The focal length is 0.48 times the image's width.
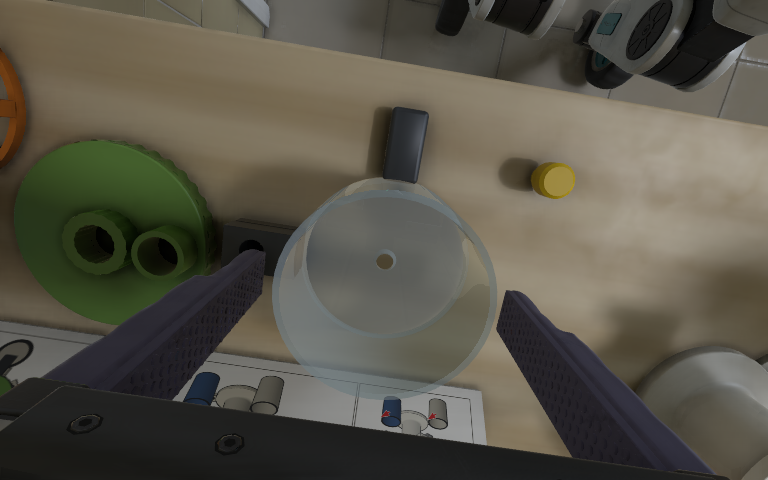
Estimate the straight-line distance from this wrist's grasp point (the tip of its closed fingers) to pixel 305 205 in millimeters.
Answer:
85

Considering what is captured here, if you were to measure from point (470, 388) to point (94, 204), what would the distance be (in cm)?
28.1

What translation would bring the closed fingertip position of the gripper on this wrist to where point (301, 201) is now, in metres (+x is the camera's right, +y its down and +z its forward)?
(-0.054, -0.053, 0.044)

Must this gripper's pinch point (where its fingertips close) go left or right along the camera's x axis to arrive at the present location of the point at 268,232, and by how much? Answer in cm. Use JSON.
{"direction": "left", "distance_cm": 6.9}

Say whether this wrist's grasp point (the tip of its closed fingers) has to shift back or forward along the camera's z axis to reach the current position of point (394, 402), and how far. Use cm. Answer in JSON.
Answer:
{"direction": "forward", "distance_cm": 5.7}

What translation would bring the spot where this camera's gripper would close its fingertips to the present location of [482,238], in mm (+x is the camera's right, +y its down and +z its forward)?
(66, -29, 50)

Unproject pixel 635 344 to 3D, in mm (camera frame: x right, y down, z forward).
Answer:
(181, 75, 275)

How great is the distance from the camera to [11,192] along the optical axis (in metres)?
0.25

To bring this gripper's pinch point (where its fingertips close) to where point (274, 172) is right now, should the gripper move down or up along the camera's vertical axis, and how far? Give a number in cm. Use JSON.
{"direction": "up", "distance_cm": 7.1}

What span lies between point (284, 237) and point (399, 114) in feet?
0.33

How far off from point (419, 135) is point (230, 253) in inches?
5.28

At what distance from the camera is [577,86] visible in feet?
3.28

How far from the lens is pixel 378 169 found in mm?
246

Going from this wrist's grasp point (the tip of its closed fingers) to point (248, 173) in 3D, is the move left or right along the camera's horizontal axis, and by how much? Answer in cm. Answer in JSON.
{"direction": "left", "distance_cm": 8.7}

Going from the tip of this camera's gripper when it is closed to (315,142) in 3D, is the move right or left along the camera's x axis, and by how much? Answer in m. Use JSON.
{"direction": "left", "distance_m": 0.043}

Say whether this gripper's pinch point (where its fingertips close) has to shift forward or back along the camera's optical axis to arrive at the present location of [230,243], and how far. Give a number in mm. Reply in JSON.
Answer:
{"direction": "forward", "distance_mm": 25}

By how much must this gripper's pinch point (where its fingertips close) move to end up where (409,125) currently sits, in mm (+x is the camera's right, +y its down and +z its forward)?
(15, -95, 17)

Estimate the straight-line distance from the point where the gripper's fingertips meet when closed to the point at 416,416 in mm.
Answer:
108

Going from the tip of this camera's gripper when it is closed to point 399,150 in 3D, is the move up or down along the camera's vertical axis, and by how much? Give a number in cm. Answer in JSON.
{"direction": "up", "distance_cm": 8.1}

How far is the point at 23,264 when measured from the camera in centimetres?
26.2
